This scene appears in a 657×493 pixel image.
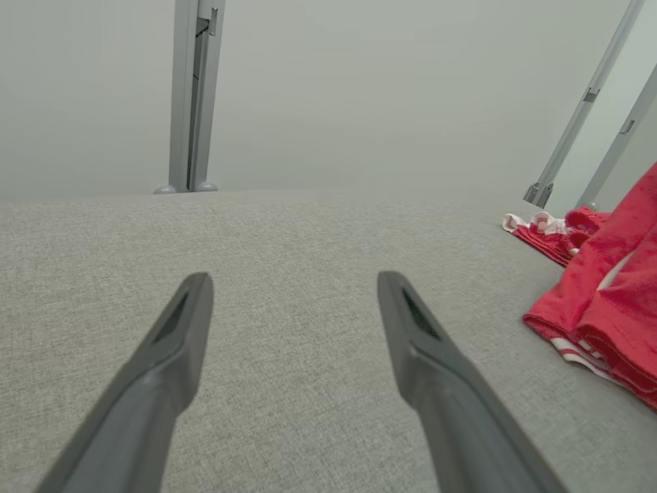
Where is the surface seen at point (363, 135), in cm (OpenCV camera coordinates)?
(6.8, -21.7, 81.7)

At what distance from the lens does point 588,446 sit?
0.22 m

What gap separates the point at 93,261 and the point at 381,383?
18.9cm

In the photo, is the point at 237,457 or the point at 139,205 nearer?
the point at 237,457

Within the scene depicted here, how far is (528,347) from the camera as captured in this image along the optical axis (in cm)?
27.6

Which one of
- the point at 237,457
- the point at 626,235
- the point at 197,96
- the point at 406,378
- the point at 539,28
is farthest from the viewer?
the point at 539,28

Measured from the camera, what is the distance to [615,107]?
41.57 inches

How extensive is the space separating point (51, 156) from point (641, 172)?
3.929ft

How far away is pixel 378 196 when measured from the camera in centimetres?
47.0

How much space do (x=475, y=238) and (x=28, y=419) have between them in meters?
0.38

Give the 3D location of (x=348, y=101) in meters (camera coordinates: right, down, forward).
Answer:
(0.037, -0.265, 0.762)

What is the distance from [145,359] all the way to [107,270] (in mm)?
202

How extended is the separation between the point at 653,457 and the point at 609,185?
1002mm

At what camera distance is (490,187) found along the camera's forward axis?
110.5 centimetres

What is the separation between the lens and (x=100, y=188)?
0.60 meters

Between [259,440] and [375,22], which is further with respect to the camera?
[375,22]

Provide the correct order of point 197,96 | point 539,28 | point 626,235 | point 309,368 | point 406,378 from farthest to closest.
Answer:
point 539,28, point 197,96, point 626,235, point 309,368, point 406,378

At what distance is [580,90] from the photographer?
106.5 cm

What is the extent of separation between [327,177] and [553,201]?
2.553ft

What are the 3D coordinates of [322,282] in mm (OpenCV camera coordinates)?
(-4, 24, 283)

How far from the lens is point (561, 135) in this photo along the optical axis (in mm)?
1132

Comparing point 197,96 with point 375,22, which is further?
point 375,22

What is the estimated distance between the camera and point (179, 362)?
7.6cm
